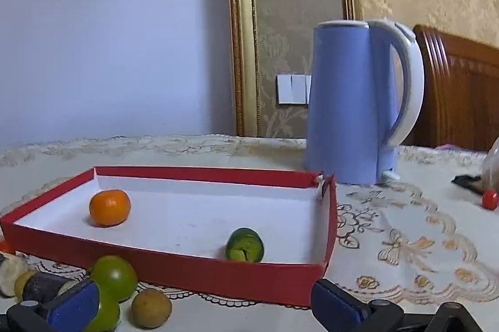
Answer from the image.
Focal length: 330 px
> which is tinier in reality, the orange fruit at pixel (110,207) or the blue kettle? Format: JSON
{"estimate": "orange fruit"}
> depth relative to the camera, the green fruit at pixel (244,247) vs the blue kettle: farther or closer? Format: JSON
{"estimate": "closer"}
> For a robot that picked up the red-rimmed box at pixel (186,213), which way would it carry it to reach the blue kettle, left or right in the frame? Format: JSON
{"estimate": "right"}
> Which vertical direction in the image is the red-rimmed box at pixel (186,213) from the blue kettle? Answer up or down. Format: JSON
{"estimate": "down"}
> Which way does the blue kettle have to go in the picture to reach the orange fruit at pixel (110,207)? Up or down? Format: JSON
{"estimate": "down"}
